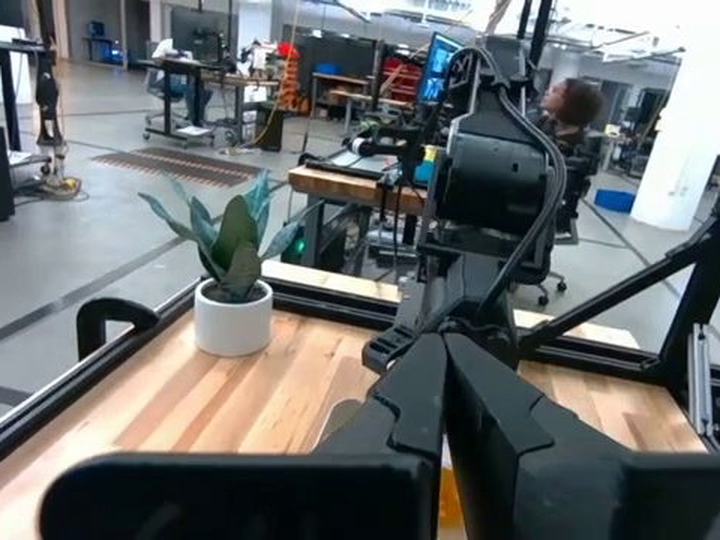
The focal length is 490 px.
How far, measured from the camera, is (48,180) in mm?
3822

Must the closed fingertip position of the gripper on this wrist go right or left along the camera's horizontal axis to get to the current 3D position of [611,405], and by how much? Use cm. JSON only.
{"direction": "right", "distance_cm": 32.3}

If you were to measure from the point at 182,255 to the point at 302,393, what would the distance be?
275.7cm

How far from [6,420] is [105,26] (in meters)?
6.26

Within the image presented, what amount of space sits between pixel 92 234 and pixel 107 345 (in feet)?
9.93

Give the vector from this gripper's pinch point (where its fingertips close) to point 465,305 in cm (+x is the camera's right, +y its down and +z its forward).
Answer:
(3.9, 0.0, 16.1)

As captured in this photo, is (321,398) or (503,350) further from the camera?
(321,398)

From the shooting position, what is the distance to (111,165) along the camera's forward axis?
15.855 feet

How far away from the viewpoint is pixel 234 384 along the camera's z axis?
0.59 metres

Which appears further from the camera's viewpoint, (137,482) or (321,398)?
(321,398)

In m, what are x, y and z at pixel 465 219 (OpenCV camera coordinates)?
(0.068, -0.032, 0.307)

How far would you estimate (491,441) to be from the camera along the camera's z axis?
6.8 cm

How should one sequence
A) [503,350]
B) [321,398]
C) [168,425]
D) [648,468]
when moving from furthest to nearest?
[321,398] > [168,425] > [503,350] > [648,468]

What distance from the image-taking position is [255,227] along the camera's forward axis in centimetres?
56.0

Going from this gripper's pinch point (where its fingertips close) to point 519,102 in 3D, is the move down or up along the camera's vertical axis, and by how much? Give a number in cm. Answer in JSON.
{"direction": "up", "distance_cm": 13.2}

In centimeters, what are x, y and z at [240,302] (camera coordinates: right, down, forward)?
(-15.3, 4.2, 65.1)

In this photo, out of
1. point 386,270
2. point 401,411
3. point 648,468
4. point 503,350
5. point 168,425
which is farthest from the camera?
point 386,270

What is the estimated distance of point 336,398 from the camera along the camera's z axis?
0.59 meters

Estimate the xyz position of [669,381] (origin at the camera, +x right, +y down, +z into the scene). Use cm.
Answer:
(46.5, 16.8, 68.2)

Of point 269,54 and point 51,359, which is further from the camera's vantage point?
point 269,54

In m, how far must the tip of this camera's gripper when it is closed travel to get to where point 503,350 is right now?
0.16

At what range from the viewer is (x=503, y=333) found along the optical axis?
10.21 inches

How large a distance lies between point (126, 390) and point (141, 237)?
3.01 meters

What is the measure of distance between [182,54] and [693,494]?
5612 millimetres

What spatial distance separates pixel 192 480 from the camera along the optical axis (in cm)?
3.5

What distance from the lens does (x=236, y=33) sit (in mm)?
4905

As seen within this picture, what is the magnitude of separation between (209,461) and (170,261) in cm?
318.9
